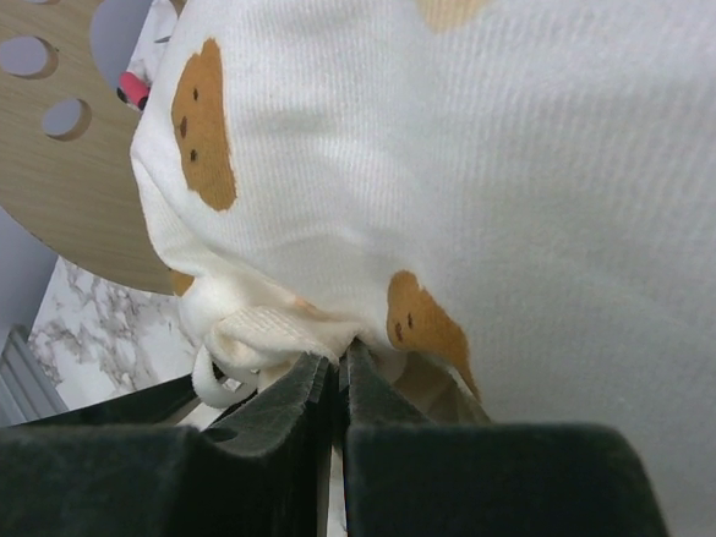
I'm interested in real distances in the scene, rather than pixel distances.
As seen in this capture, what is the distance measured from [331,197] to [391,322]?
0.107 ft

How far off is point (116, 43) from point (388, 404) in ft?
2.17

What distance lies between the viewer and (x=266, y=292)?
13.6cm

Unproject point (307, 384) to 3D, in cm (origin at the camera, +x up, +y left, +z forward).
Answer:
(-2.4, 1.0, 9.8)

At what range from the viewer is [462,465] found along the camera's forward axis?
3.1 cm

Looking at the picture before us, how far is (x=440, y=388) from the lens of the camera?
138 millimetres

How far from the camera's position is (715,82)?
0.05 metres

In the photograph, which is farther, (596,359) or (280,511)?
(596,359)

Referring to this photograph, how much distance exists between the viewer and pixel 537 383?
3.36 inches

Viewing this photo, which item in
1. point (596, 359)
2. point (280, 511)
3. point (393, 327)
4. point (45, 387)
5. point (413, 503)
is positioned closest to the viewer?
point (413, 503)

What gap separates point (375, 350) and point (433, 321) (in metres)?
0.04

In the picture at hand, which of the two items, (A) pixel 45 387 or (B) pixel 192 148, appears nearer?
(B) pixel 192 148

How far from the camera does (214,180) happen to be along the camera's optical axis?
118mm

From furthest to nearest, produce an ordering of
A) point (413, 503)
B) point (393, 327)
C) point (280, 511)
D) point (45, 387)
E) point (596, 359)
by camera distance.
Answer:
point (45, 387) > point (393, 327) > point (596, 359) > point (280, 511) > point (413, 503)

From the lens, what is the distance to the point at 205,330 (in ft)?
0.48

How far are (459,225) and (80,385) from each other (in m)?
0.57

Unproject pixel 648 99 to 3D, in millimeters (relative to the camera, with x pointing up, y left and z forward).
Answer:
(20, -34, 57)

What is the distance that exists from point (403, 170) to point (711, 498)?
0.07 metres

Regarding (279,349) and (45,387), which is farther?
(45,387)

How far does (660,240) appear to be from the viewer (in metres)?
0.06

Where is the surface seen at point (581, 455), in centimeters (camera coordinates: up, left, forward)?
(-1.2, -1.5, 3.1)

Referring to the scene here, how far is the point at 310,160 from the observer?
0.10 meters
